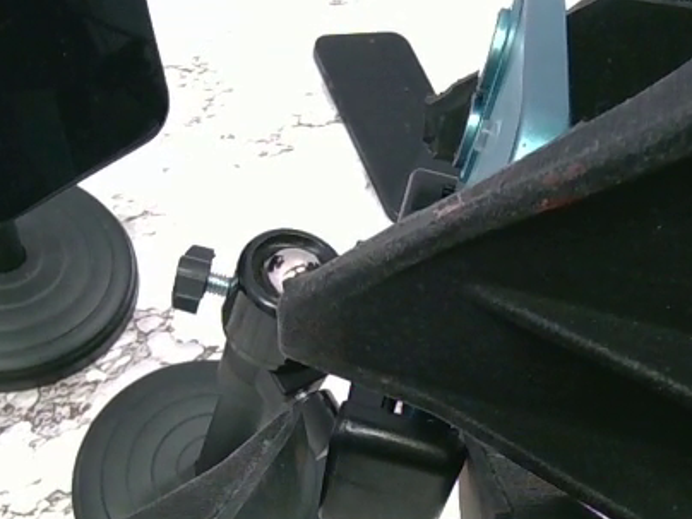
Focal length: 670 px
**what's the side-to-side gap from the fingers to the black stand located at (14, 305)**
16.6 cm left

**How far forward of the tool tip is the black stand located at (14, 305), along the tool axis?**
12.0 cm

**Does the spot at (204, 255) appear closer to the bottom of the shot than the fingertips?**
no

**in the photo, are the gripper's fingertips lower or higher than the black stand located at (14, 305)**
lower

